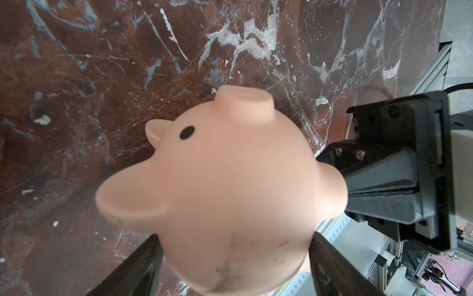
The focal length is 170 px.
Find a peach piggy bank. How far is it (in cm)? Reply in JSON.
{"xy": [234, 192], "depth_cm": 6.4}
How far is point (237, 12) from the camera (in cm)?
13.5
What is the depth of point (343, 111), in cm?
25.0
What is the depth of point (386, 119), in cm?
11.5
